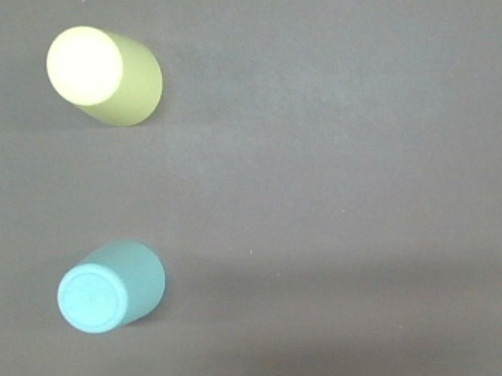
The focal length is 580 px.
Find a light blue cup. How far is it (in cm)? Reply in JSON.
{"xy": [113, 289], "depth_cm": 45.4}
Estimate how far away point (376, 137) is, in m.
0.513
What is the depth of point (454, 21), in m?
0.496
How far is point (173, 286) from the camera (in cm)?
53.9
